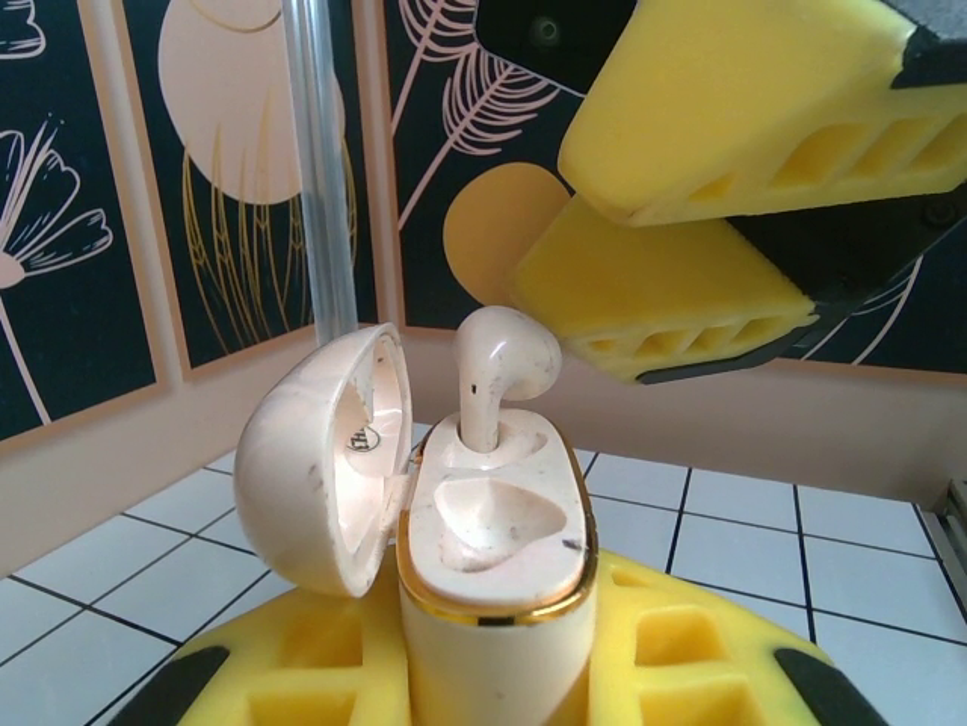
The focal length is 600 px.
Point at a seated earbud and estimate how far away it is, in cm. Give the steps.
Location: (508, 356)
Endpoints: (455, 341), (520, 400)
Apparent size = sqrt((520 - 455)^2 + (400 - 341)^2) = 88 px
Physical size ≈ 1.4 cm
Depth = focal length * physical size / apparent size = 600 * 1.4 / 88 = 9.5 cm
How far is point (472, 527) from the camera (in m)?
0.072
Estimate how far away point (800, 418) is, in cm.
63.9
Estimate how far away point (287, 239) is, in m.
0.755
